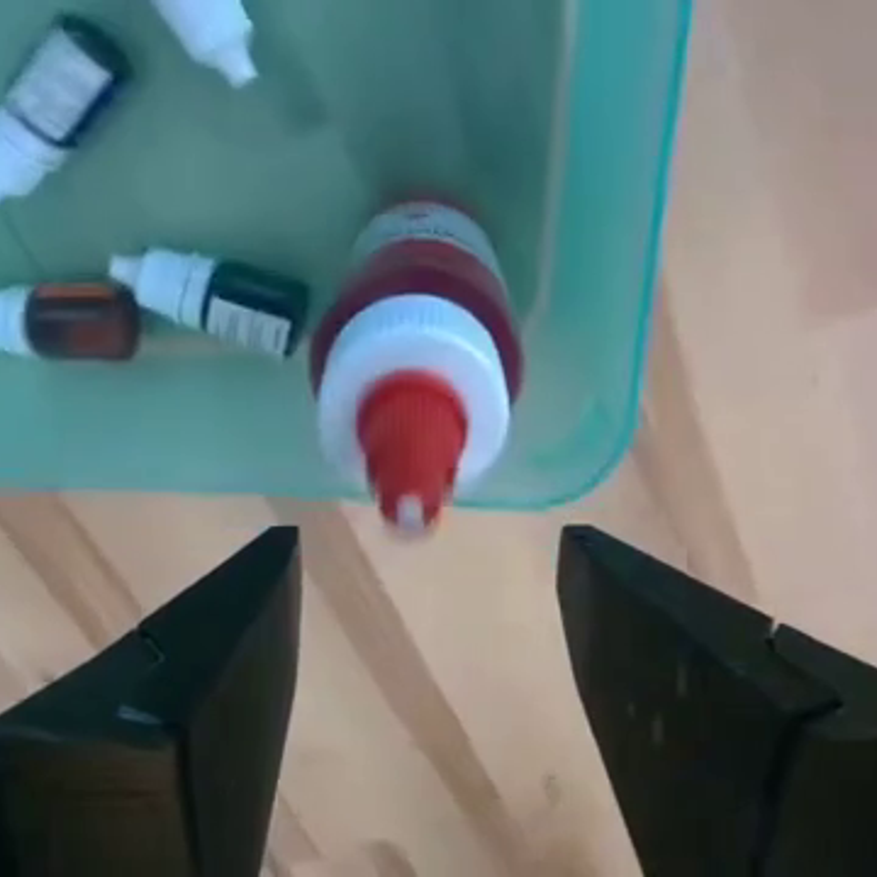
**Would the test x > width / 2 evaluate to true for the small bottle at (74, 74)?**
no

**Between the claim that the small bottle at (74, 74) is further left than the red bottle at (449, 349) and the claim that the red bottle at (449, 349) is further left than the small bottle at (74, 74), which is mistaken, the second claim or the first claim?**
the second claim

